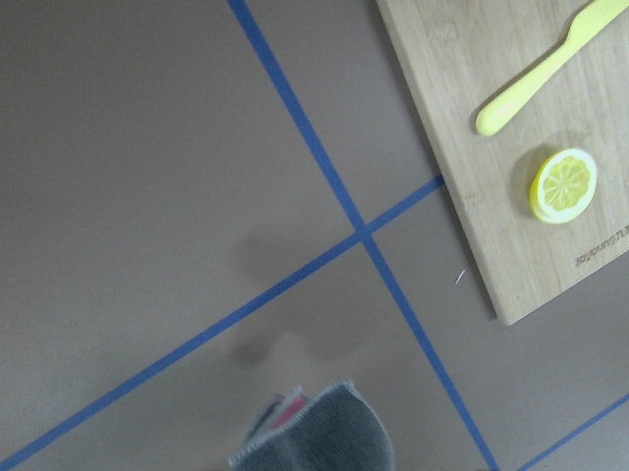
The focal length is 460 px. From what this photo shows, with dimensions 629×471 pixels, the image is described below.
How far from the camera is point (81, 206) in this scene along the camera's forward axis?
12.83 inches

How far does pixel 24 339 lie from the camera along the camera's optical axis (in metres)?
0.347

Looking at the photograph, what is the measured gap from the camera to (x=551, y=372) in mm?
508

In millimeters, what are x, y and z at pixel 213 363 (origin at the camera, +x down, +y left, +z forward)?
(109, 88, 396)

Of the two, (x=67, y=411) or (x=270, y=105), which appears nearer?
(x=270, y=105)

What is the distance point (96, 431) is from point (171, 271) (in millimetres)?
160

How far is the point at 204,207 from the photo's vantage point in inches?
13.72

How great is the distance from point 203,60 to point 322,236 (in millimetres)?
162

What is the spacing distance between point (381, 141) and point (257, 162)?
0.334 feet

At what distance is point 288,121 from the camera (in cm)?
34.3

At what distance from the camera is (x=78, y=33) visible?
29.1cm

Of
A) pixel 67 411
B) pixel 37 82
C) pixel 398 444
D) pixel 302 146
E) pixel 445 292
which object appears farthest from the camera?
pixel 398 444

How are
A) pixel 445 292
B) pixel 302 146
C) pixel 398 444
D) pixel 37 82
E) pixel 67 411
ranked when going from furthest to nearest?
pixel 398 444 > pixel 445 292 > pixel 67 411 > pixel 302 146 > pixel 37 82

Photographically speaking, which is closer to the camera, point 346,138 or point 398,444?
point 346,138

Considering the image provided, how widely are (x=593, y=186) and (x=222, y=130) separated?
0.315 m

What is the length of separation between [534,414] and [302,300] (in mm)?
328

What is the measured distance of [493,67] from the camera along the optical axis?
1.159 ft

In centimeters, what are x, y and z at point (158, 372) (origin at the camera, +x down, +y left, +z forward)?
(11.3, 13.2, 38.5)

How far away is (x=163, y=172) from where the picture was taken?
13.08 inches

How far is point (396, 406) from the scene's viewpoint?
466 millimetres

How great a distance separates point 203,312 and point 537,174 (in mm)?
299

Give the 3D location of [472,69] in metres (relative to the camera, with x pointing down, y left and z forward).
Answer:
(-0.129, -0.120, 0.349)
